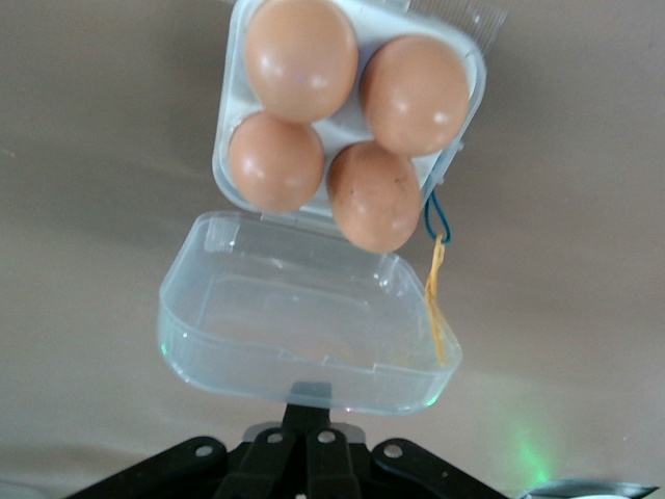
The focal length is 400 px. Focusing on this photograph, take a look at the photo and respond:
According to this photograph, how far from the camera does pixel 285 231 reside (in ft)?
0.685

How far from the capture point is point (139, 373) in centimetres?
34.6

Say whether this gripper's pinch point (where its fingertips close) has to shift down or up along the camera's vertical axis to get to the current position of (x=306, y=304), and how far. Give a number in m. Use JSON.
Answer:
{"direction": "up", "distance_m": 0.037}

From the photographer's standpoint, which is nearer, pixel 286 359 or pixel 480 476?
pixel 286 359

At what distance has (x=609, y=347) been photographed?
1.148 ft

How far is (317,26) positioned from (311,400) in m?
0.132

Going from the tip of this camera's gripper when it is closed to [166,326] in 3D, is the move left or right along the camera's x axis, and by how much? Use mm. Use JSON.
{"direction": "left", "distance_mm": 50}

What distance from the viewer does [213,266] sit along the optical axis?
0.188 meters

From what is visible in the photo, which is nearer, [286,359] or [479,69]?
[286,359]

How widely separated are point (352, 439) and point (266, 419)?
11.90 inches

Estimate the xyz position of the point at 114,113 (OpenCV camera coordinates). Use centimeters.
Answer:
(-11.0, -7.0, 20.0)

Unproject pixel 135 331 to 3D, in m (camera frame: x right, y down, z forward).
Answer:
(-0.154, 0.059, 0.308)

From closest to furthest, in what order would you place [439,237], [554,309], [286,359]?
[286,359]
[439,237]
[554,309]

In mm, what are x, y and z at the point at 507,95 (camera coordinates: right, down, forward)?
(86, -79, 199)

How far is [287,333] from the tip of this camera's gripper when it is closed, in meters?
0.036

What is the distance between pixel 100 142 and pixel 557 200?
262mm

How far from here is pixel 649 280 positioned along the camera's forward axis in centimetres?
29.4

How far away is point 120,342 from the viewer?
316mm

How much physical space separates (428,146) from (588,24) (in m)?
0.101

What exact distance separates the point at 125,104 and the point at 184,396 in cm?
27.4

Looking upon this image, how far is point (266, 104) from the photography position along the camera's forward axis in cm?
15.4

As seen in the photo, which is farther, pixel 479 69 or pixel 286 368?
pixel 479 69

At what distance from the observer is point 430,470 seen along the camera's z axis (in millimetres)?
101

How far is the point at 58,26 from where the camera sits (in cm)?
17.4

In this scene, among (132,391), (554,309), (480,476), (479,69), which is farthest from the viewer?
(480,476)

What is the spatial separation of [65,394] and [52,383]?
20mm

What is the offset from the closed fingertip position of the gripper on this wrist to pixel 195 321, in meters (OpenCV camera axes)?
(-0.048, -0.034, 0.002)
